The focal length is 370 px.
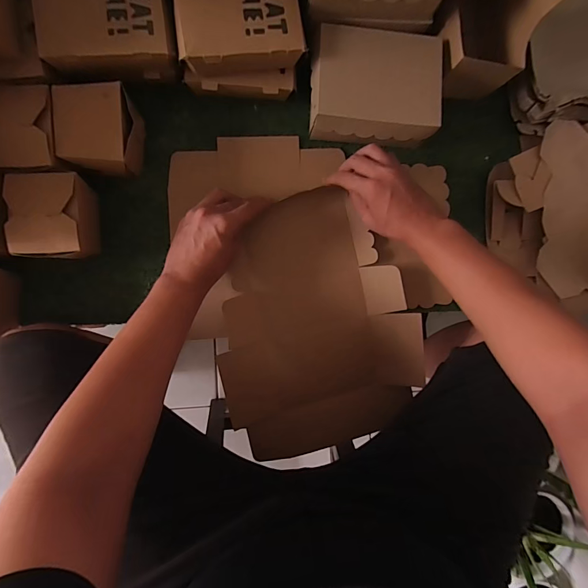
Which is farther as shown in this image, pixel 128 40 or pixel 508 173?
pixel 508 173

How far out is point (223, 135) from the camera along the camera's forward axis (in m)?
0.551

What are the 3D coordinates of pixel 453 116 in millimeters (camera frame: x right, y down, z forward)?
(252, -281, 583)

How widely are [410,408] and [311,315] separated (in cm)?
19.4

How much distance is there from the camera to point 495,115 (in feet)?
1.932

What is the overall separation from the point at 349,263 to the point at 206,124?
0.981 ft

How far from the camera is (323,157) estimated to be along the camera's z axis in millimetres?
561

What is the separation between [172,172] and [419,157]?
37.6 centimetres

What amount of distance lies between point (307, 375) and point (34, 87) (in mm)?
526

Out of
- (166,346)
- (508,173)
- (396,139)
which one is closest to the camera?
(166,346)

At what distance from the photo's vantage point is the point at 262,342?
560 millimetres

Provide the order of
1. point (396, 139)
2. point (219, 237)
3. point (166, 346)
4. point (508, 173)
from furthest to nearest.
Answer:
point (508, 173), point (396, 139), point (219, 237), point (166, 346)

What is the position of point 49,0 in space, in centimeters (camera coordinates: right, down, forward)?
(-27.8, -33.3, 41.8)

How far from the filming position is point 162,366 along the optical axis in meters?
0.386

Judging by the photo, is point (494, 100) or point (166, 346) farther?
point (494, 100)

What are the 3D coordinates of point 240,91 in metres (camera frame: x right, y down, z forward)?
(-0.074, -0.276, 0.503)

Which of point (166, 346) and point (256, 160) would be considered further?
point (256, 160)

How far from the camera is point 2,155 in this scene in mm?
439

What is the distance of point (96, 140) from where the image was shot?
461 mm

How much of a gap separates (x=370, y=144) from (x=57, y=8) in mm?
401

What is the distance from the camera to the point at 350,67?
48.5cm

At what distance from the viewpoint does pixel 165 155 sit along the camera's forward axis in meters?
0.552

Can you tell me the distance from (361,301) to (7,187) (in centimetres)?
48.0
